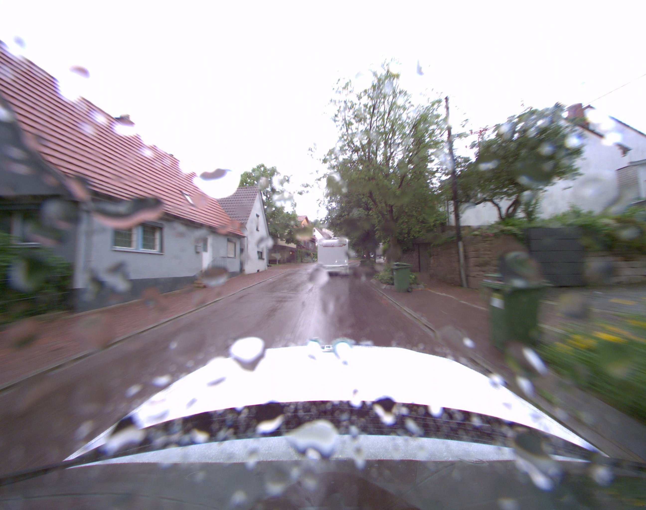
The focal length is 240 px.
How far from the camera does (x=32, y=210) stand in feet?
21.5

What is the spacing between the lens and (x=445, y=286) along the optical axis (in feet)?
32.9

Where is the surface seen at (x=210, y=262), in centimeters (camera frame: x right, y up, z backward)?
(-633, -48, -1306)

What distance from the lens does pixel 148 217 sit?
877cm

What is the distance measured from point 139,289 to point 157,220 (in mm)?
2608

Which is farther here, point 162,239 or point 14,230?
point 162,239

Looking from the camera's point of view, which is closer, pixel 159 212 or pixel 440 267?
pixel 159 212

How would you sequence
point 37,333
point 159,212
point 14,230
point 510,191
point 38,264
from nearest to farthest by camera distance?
point 37,333
point 38,264
point 14,230
point 159,212
point 510,191

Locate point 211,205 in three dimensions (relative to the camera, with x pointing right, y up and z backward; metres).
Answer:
(-7.52, 3.05, -15.64)

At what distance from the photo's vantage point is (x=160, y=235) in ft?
30.8

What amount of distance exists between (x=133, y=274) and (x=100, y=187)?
2816mm

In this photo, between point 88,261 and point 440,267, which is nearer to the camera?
point 88,261

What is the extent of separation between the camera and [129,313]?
6558 millimetres

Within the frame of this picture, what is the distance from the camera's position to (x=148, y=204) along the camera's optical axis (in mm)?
8659

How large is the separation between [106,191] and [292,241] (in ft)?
101

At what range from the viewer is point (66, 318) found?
589 cm

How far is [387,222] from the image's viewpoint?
12255 millimetres

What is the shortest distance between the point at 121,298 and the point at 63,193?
128 inches

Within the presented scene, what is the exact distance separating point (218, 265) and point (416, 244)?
15871 millimetres

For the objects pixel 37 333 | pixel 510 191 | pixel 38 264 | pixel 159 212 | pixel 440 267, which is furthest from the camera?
pixel 440 267

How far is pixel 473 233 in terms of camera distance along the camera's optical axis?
9.64 m

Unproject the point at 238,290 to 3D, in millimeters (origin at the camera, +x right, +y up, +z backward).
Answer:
(-3889, -1603, -10579)

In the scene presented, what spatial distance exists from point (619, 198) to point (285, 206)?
115 ft
